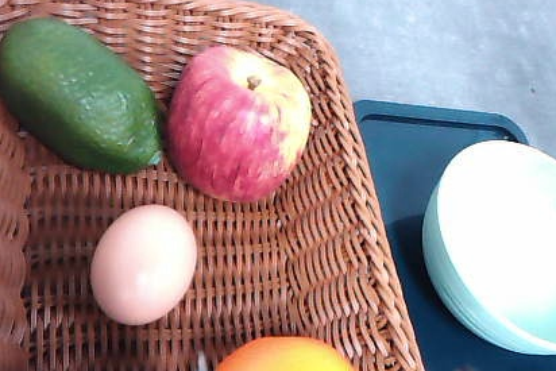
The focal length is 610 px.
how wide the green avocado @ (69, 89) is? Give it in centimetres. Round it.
Around 6 centimetres
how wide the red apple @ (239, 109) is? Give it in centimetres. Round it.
Around 7 centimetres
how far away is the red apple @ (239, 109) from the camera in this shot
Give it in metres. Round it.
Around 0.29 metres
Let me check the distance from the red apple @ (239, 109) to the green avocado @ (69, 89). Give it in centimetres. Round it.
Around 8 centimetres
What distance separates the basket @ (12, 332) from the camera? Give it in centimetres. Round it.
Around 26 centimetres
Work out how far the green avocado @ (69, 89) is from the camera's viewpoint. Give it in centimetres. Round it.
Around 28 centimetres
